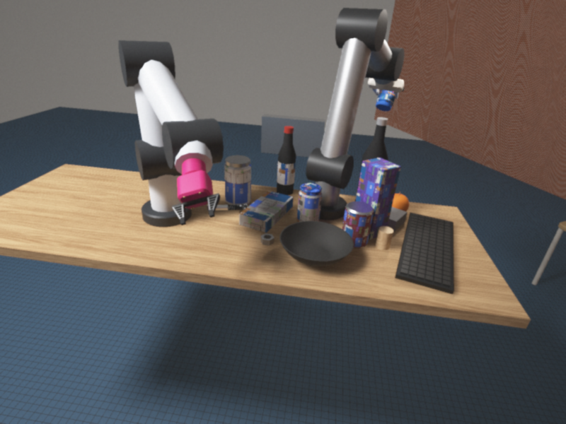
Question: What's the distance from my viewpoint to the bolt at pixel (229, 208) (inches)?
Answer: 42.6 inches

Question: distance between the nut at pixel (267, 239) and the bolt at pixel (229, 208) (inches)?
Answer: 8.1 inches

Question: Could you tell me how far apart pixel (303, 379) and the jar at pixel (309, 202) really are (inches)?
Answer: 40.0 inches

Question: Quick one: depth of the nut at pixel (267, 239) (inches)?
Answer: 37.0 inches

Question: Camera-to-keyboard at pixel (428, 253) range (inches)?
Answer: 36.3 inches

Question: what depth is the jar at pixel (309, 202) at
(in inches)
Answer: 39.4 inches

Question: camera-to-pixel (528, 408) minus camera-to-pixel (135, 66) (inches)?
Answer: 28.2 inches

